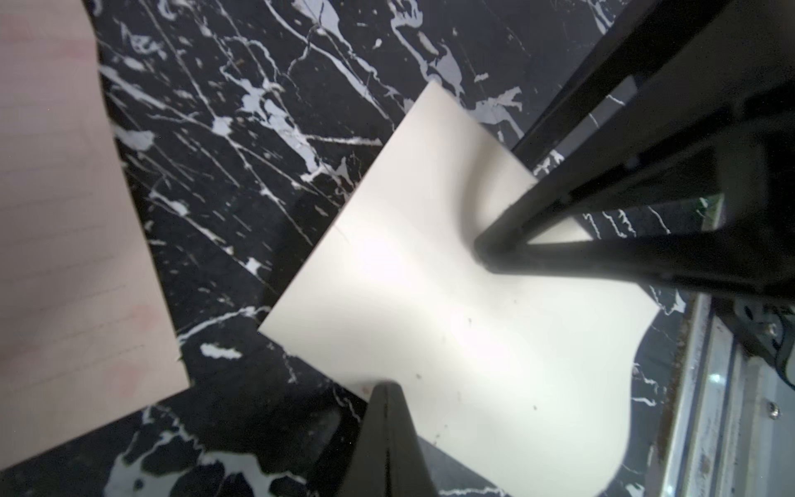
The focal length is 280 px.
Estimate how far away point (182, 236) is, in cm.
8.4
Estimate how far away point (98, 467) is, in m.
0.07
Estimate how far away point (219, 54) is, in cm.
9.4
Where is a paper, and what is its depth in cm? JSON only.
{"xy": [89, 351], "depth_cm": 7.2}
